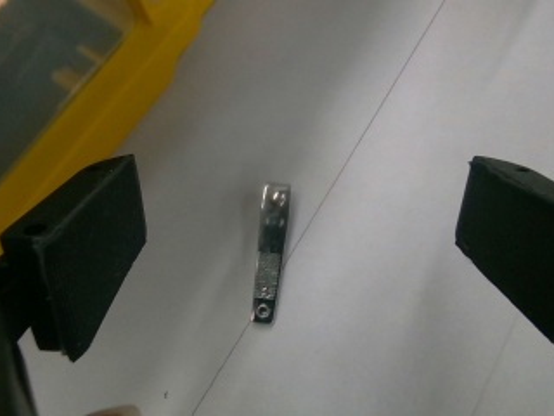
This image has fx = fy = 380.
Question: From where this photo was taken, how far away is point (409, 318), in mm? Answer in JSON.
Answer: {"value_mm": 153}

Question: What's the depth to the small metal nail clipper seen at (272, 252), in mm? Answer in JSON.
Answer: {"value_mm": 159}

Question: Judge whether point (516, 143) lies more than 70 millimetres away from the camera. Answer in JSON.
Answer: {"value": true}

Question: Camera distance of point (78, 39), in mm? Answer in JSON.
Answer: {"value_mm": 172}

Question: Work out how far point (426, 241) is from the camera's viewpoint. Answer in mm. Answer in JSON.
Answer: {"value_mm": 161}

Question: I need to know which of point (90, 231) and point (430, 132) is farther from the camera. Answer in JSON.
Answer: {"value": "point (430, 132)"}

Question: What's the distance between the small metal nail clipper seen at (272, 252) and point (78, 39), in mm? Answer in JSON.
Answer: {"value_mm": 132}

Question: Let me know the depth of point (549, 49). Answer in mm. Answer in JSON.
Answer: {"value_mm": 185}

